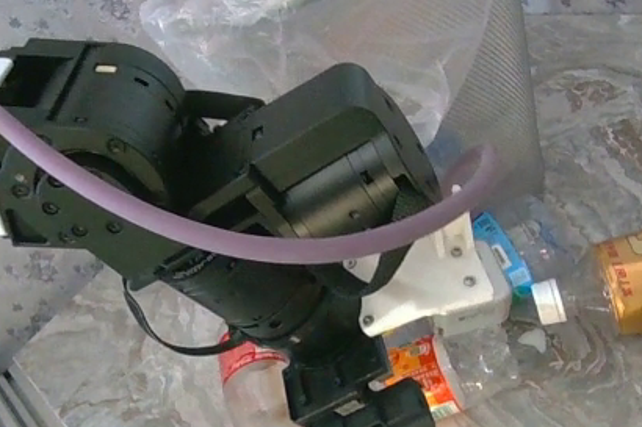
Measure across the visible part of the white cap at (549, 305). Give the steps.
Physical size ≈ 3.0 cm
Opposite edges: (541, 281), (555, 323)
Size in the image = sqrt((555 - 541)^2 + (323 - 281)^2) = 44 px
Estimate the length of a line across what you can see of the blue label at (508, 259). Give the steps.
Physical size ≈ 6.2 cm
Opposite edges: (476, 217), (529, 287)
Size in the image = sqrt((529 - 476)^2 + (287 - 217)^2) = 88 px
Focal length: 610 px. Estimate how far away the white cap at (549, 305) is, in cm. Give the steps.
Distance = focal length * physical size / size in the image = 610 * 3.0 / 44 = 41.6 cm
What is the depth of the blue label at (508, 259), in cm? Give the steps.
Distance = focal length * physical size / size in the image = 610 * 6.2 / 88 = 43.0 cm
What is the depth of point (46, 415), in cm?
64.2
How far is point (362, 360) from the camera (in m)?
0.313
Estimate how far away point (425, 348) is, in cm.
41.4
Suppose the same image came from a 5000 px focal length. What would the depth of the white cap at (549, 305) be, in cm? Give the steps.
Distance = focal length * physical size / size in the image = 5000 * 3.0 / 44 = 340.9 cm
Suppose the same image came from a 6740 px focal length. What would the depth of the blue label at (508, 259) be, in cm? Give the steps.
Distance = focal length * physical size / size in the image = 6740 * 6.2 / 88 = 474.9 cm
